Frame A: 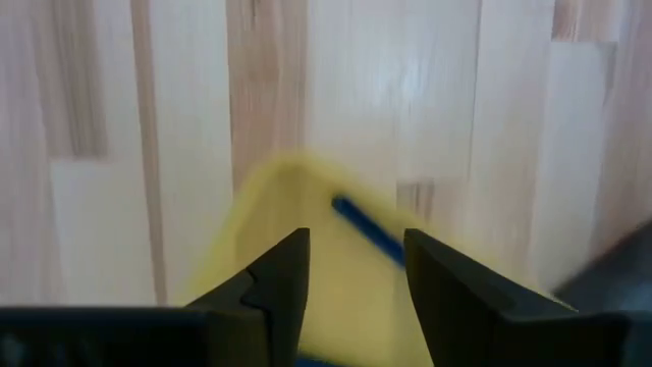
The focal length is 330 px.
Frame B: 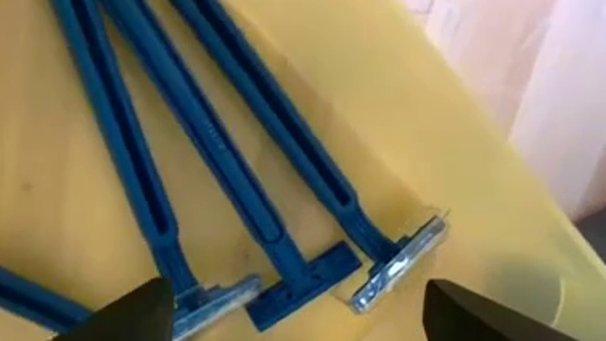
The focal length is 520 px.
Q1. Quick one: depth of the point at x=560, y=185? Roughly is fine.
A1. ~20 centimeters

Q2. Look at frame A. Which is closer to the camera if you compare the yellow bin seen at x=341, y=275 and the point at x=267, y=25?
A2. the point at x=267, y=25

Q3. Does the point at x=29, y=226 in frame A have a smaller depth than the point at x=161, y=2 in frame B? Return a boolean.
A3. false

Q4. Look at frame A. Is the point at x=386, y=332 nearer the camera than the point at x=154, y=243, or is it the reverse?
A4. the point at x=154, y=243

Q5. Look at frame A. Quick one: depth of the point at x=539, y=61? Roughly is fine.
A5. ~19 centimeters

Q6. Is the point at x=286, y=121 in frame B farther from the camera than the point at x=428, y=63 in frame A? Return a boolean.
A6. false

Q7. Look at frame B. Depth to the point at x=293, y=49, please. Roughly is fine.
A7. ~16 centimeters

